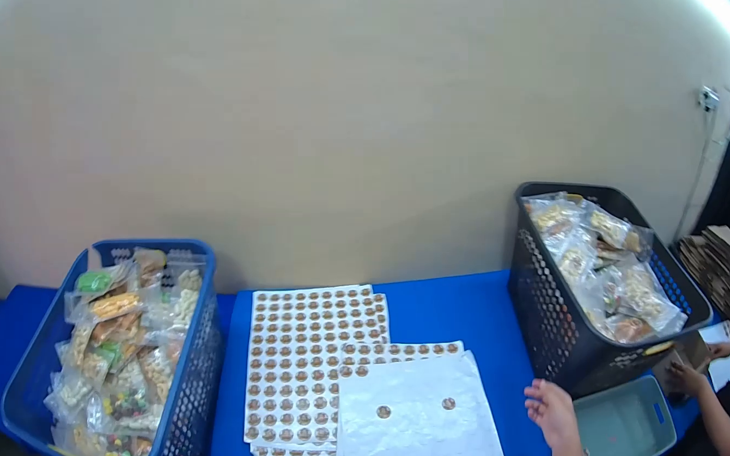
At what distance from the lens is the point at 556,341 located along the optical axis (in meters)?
0.608

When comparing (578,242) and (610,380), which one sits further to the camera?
(578,242)

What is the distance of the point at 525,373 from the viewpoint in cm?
78.4

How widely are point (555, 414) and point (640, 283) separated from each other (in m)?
0.497

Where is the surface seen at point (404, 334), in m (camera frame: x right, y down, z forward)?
(0.107, 0.286, 0.864)

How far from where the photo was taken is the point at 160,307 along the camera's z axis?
62.9 cm

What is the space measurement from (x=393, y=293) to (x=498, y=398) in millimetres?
444

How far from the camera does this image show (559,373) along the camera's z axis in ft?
1.970

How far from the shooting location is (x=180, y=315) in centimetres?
64.3

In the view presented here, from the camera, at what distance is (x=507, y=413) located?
66.8 centimetres

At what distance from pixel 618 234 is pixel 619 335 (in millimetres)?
313

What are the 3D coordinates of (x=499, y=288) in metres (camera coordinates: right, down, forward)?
(0.429, 0.193, 0.995)

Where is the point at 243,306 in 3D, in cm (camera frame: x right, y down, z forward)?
(-35.5, 23.1, 91.6)

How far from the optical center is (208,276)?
25.26 inches

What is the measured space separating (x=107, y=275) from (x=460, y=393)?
0.898 metres

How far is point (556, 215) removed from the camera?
2.569 feet

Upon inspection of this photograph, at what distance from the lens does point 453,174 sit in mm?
844

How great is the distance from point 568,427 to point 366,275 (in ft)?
2.391

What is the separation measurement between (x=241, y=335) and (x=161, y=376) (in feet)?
0.975
